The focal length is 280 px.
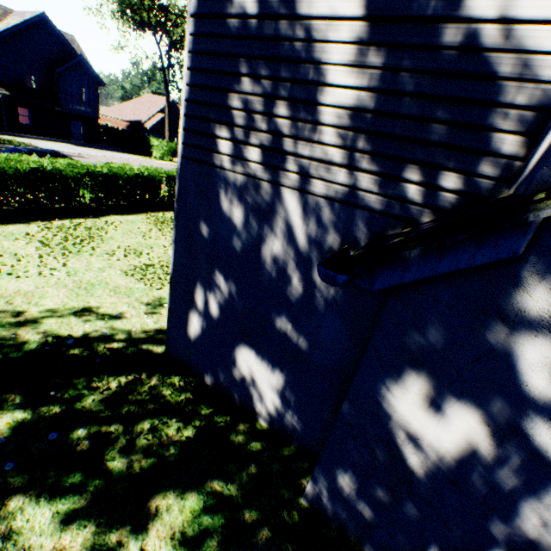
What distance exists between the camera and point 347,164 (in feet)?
8.98

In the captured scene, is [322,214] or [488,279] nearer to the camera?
[488,279]

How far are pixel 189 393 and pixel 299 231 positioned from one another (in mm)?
3279

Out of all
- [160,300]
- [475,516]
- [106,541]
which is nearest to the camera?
[475,516]

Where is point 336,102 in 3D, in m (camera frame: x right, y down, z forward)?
(0.58, -1.66, 2.64)

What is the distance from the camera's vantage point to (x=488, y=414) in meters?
2.14

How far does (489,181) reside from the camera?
225 cm

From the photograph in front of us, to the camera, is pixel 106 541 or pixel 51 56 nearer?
pixel 106 541

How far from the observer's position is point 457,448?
2330 millimetres

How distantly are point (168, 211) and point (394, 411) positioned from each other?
14.1 metres

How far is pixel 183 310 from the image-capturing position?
4543 millimetres

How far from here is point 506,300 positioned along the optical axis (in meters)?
1.90

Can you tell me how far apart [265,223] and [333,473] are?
117 inches

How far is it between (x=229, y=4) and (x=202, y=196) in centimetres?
203

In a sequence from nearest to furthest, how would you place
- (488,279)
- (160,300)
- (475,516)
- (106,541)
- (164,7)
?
(488,279), (475,516), (106,541), (160,300), (164,7)

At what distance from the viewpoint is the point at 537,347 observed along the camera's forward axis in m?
1.89

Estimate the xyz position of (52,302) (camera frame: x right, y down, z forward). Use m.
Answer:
(-4.75, 0.58, 5.86)

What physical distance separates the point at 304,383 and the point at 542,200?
3.08 m

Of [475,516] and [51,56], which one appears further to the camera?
[51,56]

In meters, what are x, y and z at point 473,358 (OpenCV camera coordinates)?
(1.50, 0.63, 2.10)

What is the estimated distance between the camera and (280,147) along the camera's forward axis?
3029 millimetres

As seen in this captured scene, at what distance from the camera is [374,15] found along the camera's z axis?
233 cm

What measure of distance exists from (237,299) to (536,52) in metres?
3.63
